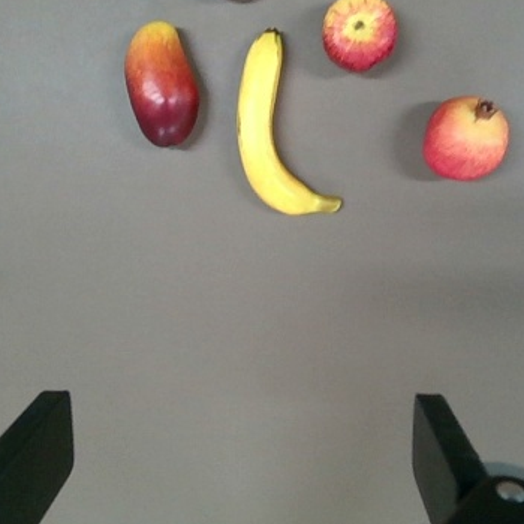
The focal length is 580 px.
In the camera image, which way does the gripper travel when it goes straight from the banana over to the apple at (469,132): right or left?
right
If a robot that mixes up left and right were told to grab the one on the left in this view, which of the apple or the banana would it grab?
the apple
